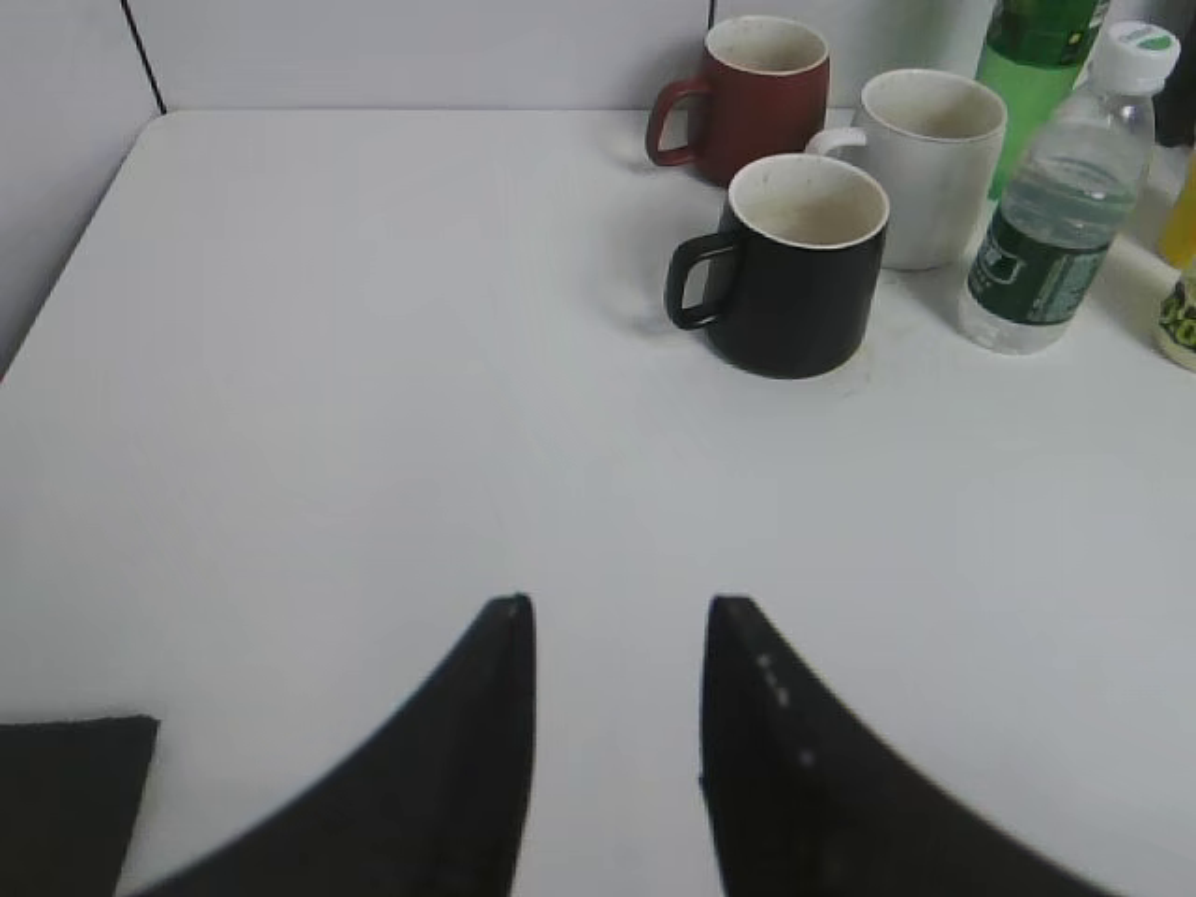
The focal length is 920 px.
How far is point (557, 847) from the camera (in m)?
0.325
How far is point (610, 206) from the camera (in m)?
0.595
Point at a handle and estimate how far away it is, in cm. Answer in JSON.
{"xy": [675, 92], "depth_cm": 57.2}
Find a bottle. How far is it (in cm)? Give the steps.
Pixel: (1073, 187)
Endpoints: (1023, 159), (1126, 216)
Span in pixels = √((1126 - 1023)² + (216 - 159)²) = 118 px
Real span ≈ 5.6 cm
Distance from the camera = focal length · real span / span in pixels = 920 · 5.6 / 118 = 43.7 cm
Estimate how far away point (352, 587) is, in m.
0.395
